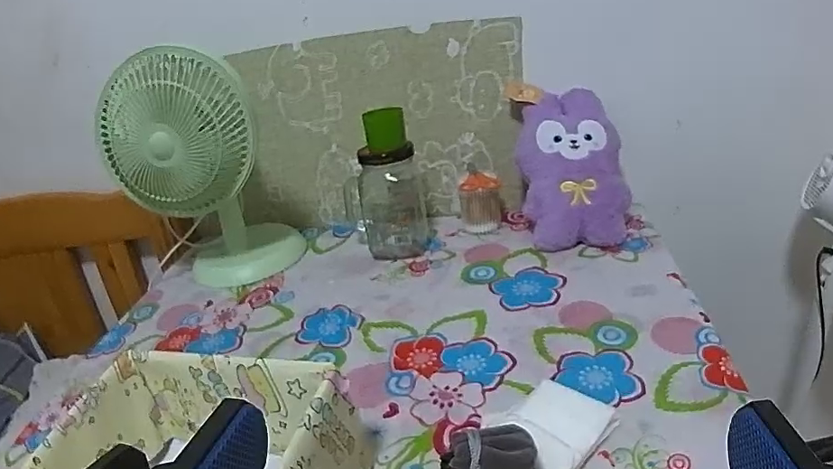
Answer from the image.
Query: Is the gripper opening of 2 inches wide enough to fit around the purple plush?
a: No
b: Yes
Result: a
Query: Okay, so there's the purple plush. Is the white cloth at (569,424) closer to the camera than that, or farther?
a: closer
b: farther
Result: a
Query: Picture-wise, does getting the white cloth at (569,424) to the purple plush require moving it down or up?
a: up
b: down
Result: a
